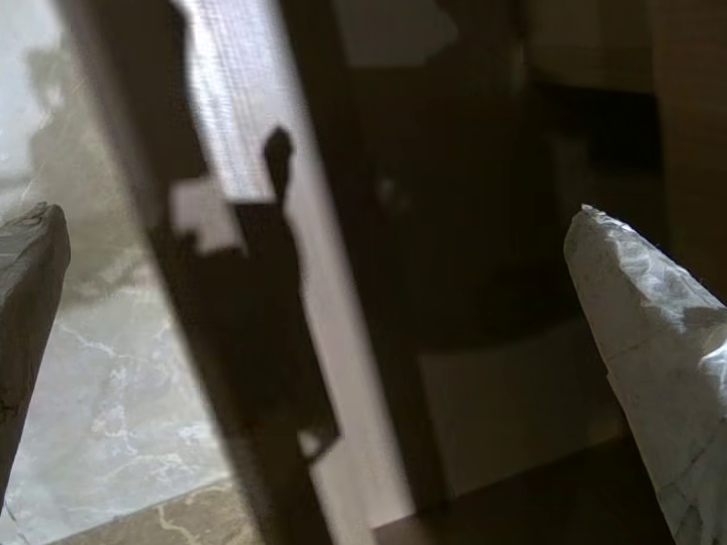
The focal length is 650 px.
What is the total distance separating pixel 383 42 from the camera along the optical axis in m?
0.365

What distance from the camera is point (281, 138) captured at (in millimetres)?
361

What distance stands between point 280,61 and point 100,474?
0.505 meters

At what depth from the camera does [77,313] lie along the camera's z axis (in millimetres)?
598

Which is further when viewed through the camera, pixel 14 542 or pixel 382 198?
pixel 14 542

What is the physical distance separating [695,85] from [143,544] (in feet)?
2.081

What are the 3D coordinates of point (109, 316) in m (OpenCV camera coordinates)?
(-0.248, 0.043, 0.609)

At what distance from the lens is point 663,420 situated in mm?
97

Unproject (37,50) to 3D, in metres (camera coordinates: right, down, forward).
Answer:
(-0.275, -0.188, 0.518)

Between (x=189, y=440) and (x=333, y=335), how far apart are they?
35.6 centimetres

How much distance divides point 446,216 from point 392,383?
108mm

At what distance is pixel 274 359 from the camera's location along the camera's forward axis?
0.395 meters

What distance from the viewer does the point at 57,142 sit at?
54.5cm

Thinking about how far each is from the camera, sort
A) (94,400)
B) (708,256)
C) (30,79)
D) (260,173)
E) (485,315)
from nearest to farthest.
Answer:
1. (708,256)
2. (260,173)
3. (485,315)
4. (30,79)
5. (94,400)

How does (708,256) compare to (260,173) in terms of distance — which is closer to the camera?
(708,256)

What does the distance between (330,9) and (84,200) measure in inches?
12.90

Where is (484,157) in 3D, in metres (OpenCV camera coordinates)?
(0.067, -0.066, 0.394)

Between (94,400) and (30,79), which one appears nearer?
(30,79)

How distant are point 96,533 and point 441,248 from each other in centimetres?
51.3

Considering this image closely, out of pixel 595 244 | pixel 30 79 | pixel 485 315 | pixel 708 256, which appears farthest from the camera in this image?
pixel 30 79

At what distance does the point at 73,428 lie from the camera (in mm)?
632

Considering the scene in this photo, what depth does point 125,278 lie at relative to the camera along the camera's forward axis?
603mm

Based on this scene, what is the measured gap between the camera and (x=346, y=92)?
36.5cm
